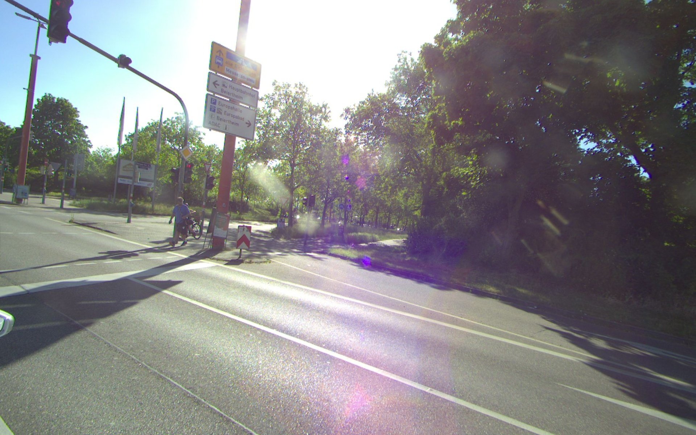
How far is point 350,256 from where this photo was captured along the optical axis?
54.0 ft

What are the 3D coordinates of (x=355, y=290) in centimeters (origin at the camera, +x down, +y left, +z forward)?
(153, -14, 904)

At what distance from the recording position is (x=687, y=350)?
23.8 ft

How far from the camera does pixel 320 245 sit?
23152mm

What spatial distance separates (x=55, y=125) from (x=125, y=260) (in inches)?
2341

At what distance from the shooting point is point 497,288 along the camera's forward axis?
450 inches

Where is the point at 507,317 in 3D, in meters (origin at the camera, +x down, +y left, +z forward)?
(1.97, -3.58, 8.10)

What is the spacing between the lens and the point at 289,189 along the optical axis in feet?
117

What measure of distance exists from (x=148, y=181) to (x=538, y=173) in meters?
35.4

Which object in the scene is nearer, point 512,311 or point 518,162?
point 512,311

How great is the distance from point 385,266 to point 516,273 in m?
4.86

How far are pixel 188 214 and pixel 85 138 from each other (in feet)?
186

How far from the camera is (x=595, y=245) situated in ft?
40.3

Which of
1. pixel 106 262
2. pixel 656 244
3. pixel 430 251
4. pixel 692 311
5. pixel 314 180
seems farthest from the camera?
pixel 314 180

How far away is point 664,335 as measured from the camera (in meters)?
8.02

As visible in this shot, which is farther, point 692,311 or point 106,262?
point 692,311

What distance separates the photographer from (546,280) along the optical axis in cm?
1215

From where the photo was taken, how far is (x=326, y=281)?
9858mm

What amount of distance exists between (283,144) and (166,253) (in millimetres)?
25528

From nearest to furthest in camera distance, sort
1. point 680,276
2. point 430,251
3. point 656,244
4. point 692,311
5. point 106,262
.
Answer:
1. point 106,262
2. point 692,311
3. point 680,276
4. point 656,244
5. point 430,251

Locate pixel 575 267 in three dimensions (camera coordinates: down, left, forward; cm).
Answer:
(131, -762, 1205)

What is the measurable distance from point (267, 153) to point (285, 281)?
2586 cm

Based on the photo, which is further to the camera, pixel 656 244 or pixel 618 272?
pixel 656 244
